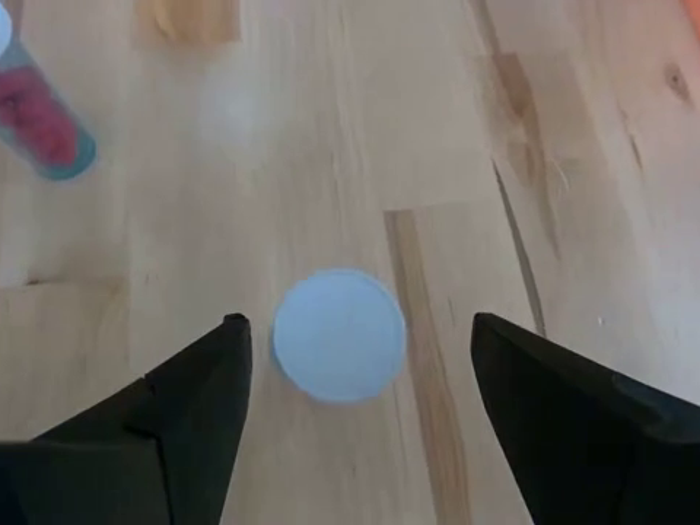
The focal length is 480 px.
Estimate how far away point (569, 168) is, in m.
0.173
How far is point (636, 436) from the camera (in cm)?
5.9
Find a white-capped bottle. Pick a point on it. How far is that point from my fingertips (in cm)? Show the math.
Where the fingertips would meet: at (374, 339), depth ≈ 10.9 cm
White-capped bottle: at (337, 334), depth ≈ 9.1 cm
Forward = object depth - fingertip depth = 9.1 - 10.9 = -1.8 cm
Right of the fingertips ≈ -0.9 cm
Down from the fingertips ≈ -0.4 cm
Distance = √(forward² + right² + down²) = √((-1.8)² + (-0.9)² + (-0.4)²) = 2.1 cm
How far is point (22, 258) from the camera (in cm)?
15.6
